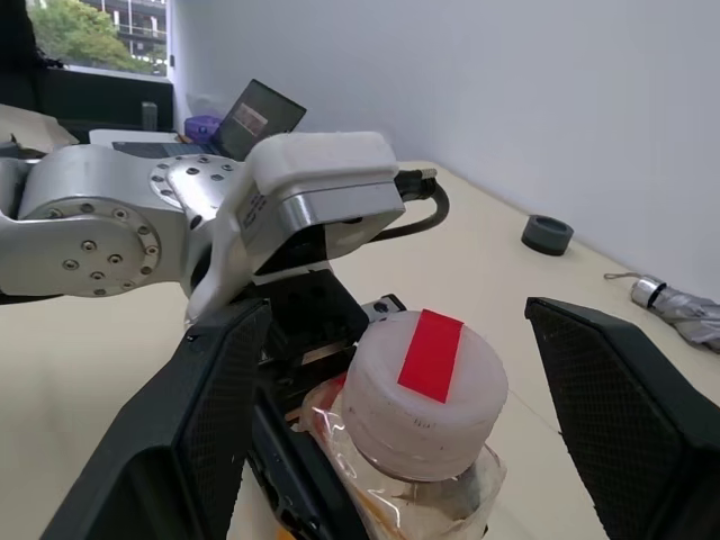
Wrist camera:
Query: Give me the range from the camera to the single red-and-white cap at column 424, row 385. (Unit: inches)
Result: Around 4.1 in.
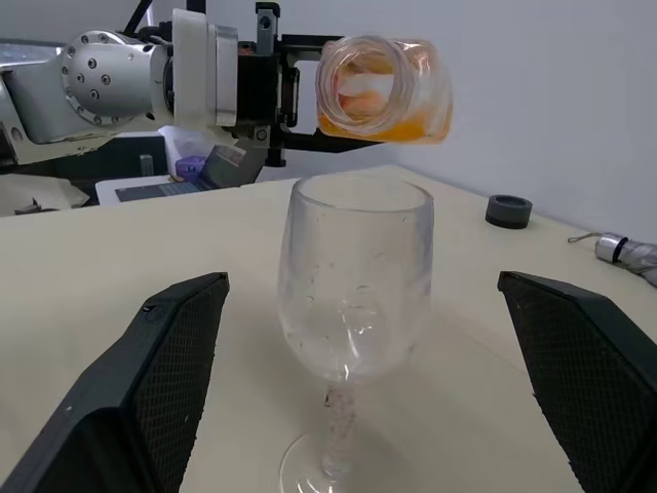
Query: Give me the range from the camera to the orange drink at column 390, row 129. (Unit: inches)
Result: Around 7.4 in.
